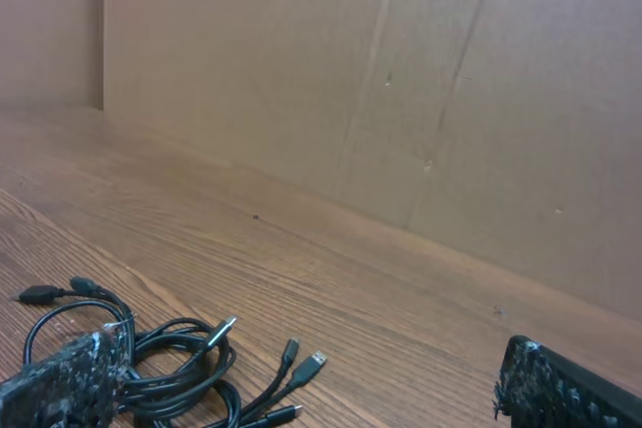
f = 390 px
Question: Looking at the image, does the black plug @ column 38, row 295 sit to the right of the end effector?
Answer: no

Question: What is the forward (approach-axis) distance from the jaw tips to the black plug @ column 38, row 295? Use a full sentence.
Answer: Moving straight along its axis, the tool tip reaches the level of the black plug @ column 38, row 295 after 21.2 cm.

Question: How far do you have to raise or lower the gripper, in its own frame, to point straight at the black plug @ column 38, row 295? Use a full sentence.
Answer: In the gripper's own frame, the vertical correction needed to align with the black plug @ column 38, row 295 is 14.3 cm down.

